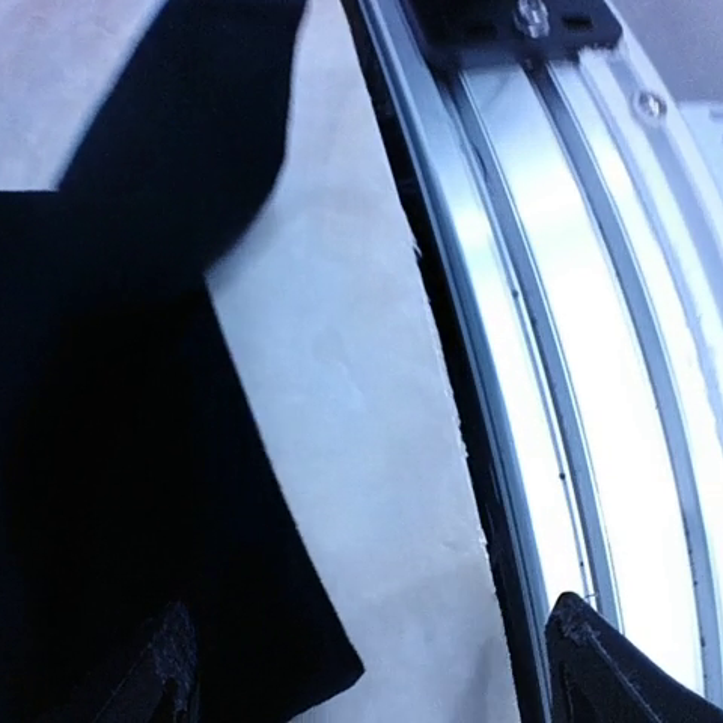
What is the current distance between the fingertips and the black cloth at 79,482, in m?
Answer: 0.083 m
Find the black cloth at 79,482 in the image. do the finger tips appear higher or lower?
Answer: lower
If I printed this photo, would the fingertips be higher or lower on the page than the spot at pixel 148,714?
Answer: higher
